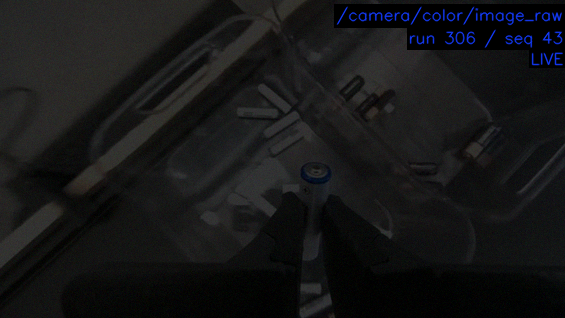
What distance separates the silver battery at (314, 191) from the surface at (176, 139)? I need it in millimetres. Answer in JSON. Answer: {"value_mm": 250}
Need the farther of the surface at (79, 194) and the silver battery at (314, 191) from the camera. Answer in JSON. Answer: {"value": "surface at (79, 194)"}
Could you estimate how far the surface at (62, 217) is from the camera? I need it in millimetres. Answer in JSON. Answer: {"value_mm": 276}
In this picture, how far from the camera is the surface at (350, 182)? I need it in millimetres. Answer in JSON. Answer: {"value_mm": 308}
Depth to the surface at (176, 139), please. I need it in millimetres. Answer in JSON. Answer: {"value_mm": 305}
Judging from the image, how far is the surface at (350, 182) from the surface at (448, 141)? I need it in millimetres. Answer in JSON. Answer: {"value_mm": 121}
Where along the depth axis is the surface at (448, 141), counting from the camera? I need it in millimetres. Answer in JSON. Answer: {"value_mm": 316}
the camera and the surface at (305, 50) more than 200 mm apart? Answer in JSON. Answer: {"value": true}
